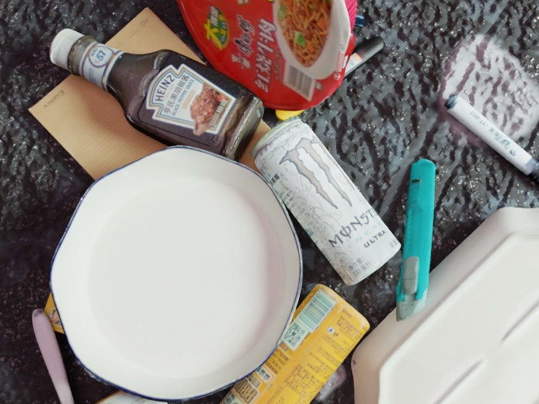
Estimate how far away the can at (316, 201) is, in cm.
61.4
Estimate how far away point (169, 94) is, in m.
0.619
